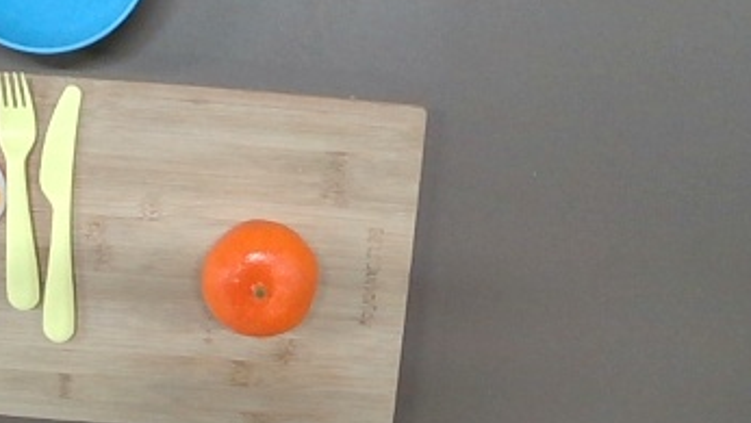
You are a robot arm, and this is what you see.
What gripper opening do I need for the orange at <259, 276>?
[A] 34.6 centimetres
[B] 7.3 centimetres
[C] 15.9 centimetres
B
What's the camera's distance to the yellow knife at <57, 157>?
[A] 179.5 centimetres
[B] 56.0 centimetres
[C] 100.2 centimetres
B
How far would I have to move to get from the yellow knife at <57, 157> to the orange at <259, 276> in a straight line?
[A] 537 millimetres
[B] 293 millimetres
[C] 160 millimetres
C
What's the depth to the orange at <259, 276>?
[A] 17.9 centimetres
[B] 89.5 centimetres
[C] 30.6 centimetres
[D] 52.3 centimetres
D
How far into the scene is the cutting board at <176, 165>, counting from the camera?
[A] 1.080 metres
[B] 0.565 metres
B
